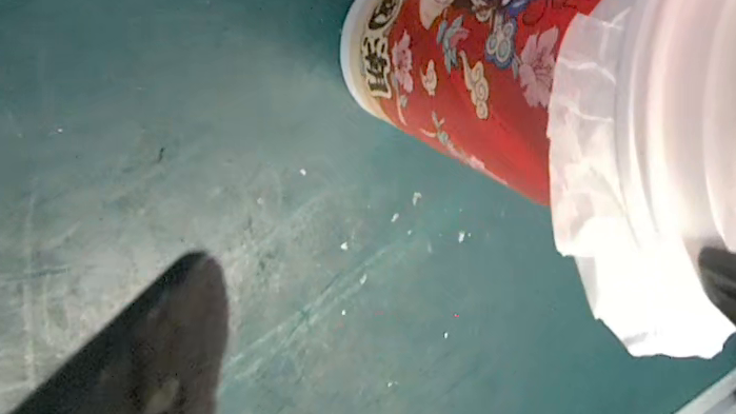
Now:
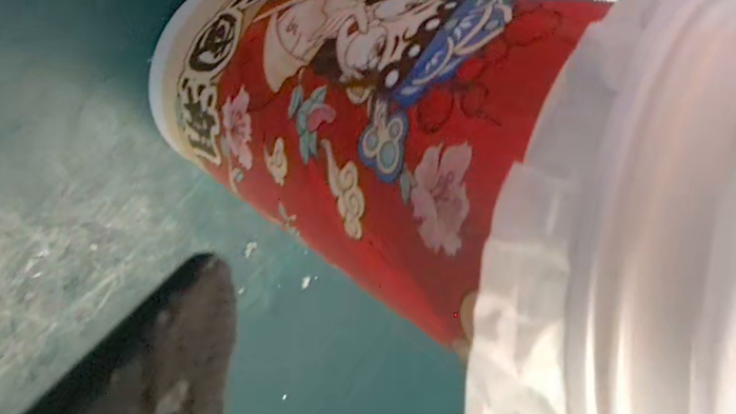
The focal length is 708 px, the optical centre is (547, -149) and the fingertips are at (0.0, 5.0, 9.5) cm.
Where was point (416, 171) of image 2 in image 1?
[521, 54]
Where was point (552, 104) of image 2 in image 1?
out of view
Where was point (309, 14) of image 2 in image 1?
out of view
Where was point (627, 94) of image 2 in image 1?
out of view
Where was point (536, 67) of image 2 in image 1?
out of view
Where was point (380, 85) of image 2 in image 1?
[498, 6]
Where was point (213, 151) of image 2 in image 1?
[385, 87]
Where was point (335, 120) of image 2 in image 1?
[468, 36]
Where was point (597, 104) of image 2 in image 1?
out of view
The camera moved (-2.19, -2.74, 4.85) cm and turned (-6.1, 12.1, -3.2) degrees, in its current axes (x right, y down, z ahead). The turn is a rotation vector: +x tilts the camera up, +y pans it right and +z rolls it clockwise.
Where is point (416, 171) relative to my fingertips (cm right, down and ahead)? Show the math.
Match in image 1: (521, 54)
Lens distortion: small
Without the rotation = (521, 54) rotated by (6.1, -12.1, 3.2) degrees = (361, -27)
Shift in y = -27 - 171 = -198 px
Pixels from centre = -27 - (-149) = 122 px
Depth = (focal length × move down - pixels from centre × move ahead) / shift = (708 × (-2.74) - 122 × 4.85) / (-198) = (-1939.92 - 591.7) / (-198) = -2531.62 / (-198) = 12.8 cm
Right of the camera ≈ -2.4 cm
Down from the camera ≈ 5.4 cm
From the fingertips = (right, down, depth) - fingertips = (-2.4, 5.4, 12.8) - (0.0, 5.0, 9.5) = (-2.4, 0.4, 3.3) cm
If I closed now, would that point be between the fingertips? no
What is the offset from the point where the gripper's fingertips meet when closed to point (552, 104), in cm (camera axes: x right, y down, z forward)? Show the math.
Match in image 1: out of view, so can't triangulate
Depth ≈ 11.9 cm
Right of the camera ≈ 0.1 cm
Down from the camera ≈ 4.0 cm
From the fingertips = (right, down, depth) - fingertips = (0.1, 4.0, 11.9) - (0.0, 5.0, 9.5) = (0.1, -1.0, 2.4) cm
If I closed now, would that point be between the fingertips? no
